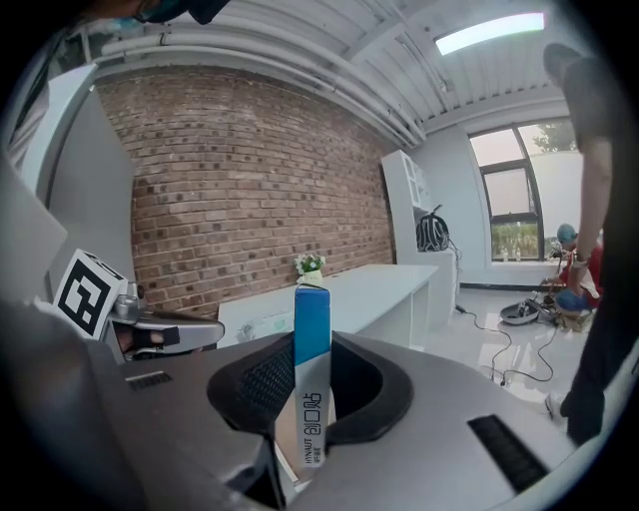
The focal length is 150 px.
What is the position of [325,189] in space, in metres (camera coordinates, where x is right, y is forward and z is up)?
(0.054, 1.112, 0.514)

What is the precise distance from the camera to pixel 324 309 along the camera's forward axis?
93 millimetres

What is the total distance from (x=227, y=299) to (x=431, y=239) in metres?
1.87

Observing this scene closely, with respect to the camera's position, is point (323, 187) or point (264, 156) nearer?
point (264, 156)

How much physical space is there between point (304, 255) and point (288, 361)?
87.5 cm

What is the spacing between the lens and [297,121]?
0.96 metres

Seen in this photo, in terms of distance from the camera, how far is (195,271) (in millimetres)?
623

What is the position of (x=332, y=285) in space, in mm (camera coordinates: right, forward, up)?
(77, 826, -172)

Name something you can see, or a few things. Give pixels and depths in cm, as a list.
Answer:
- carton (312, 379): 9.0 cm

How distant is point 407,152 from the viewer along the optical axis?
2.21 metres

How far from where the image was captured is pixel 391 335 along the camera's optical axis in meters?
0.83

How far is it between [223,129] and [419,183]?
2153 millimetres

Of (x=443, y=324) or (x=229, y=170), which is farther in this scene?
(x=443, y=324)

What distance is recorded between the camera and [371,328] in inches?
36.73

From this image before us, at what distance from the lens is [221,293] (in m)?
0.69

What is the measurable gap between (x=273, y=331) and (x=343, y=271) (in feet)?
2.85

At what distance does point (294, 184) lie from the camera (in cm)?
95.2

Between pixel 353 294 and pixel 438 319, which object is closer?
pixel 353 294
